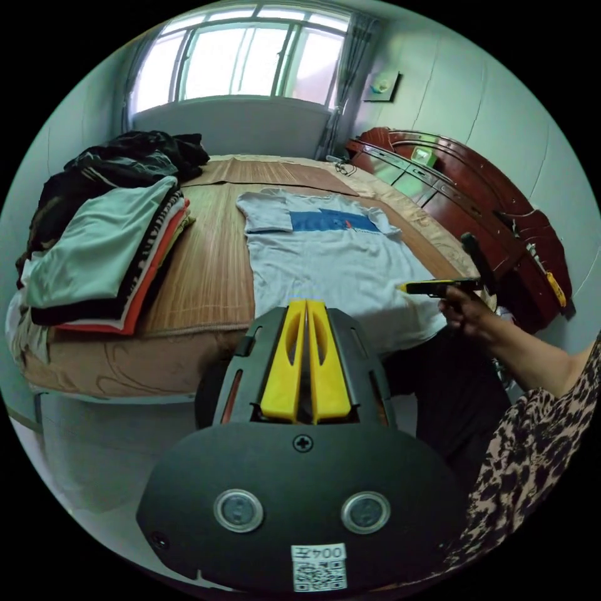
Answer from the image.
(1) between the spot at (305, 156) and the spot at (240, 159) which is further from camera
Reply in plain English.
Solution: The spot at (305, 156) sits farther back.
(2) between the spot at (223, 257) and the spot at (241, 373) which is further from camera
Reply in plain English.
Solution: The spot at (223, 257) sits farther back.
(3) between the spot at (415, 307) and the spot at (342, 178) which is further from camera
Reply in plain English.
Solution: The spot at (342, 178) sits farther back.
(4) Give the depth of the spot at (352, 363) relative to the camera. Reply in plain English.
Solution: Around 7.8 centimetres.
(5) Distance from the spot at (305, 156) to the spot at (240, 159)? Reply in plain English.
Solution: It's about 152.6 centimetres.
